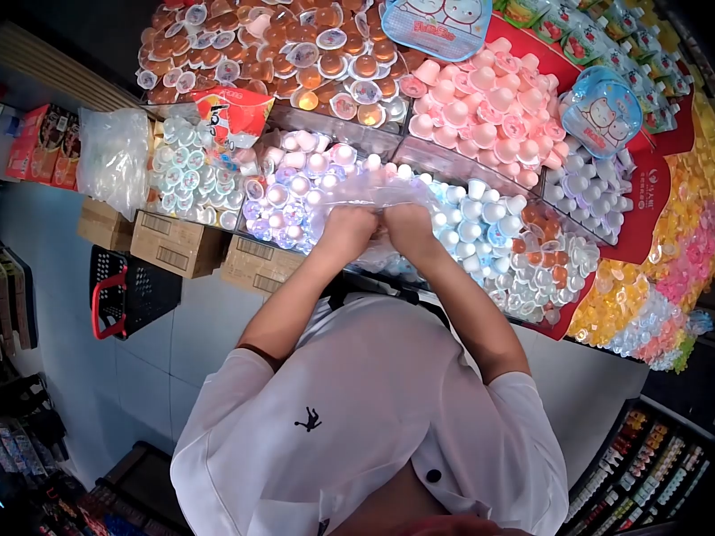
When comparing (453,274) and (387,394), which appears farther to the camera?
(453,274)

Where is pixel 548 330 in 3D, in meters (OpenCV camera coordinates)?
(0.594, 0.193, 0.687)

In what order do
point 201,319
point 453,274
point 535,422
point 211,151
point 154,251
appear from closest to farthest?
1. point 535,422
2. point 453,274
3. point 211,151
4. point 154,251
5. point 201,319

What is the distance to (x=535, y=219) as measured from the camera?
1.648ft

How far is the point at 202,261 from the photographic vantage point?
0.859 metres

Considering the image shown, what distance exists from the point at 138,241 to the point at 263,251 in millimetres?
514

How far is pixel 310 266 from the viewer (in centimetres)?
44.6

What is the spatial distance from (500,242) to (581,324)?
447mm

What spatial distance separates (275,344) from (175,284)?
54.52 inches

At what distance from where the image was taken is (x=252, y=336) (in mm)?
410

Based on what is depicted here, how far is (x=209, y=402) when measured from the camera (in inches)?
9.90

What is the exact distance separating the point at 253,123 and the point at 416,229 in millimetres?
327

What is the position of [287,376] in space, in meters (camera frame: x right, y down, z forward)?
(-0.077, 0.122, 0.283)

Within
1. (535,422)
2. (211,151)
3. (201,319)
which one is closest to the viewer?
(535,422)

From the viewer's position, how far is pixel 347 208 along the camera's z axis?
0.467m

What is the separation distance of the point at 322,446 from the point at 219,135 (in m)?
0.498

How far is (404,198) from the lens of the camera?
0.481 metres

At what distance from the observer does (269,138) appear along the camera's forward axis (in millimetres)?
537

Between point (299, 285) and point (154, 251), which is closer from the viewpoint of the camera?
point (299, 285)

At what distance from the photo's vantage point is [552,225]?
51.5 centimetres

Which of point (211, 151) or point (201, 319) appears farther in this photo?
point (201, 319)

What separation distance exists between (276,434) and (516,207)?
56.0 centimetres

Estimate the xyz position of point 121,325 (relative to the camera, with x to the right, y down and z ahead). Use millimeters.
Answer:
(-1010, 253, 840)
